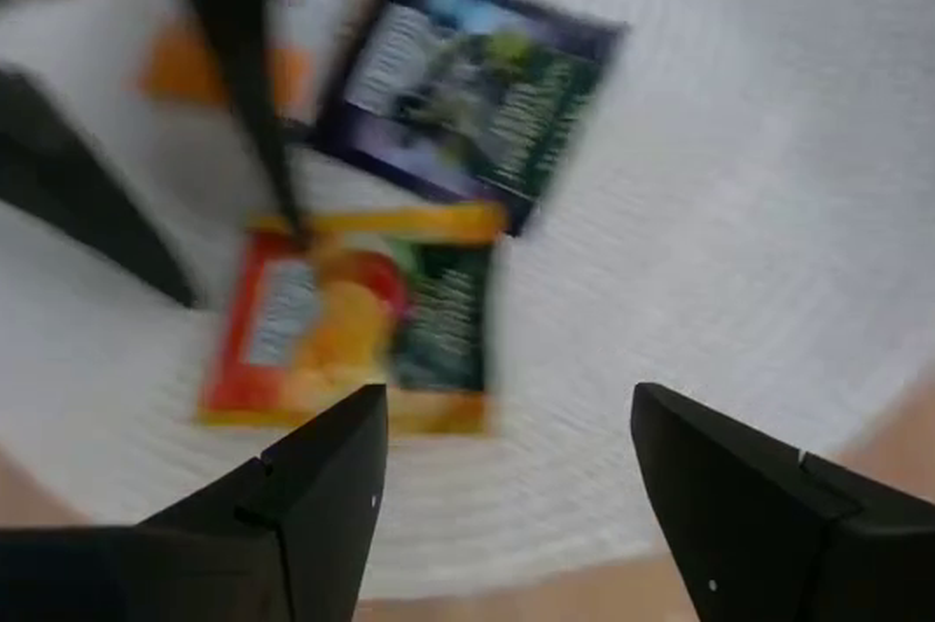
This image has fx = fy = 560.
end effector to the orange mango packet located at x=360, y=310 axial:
2.1 inches
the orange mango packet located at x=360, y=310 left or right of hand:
Left
